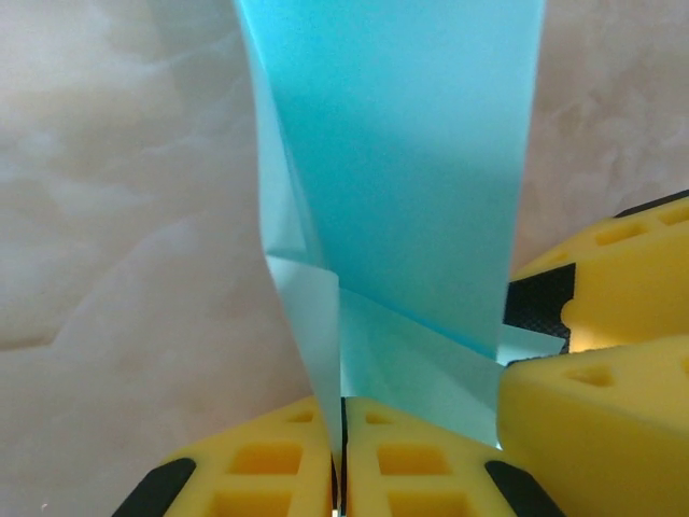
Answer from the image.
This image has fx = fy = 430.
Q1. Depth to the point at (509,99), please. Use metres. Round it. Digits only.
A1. 0.09

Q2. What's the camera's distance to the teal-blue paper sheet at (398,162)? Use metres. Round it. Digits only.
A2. 0.09

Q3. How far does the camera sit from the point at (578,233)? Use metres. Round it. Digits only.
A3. 0.11

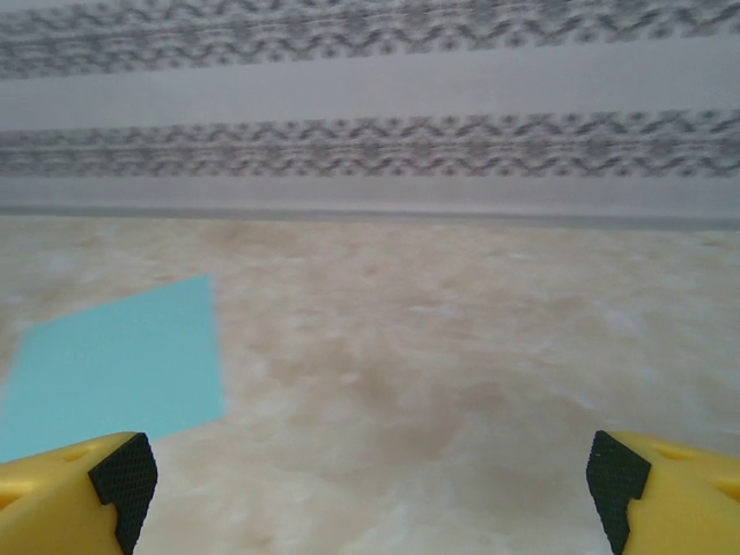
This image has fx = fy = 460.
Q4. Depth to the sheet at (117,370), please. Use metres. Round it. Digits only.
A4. 0.40

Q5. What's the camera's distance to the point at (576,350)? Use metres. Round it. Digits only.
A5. 0.36

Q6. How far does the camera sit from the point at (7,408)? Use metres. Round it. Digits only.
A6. 0.39

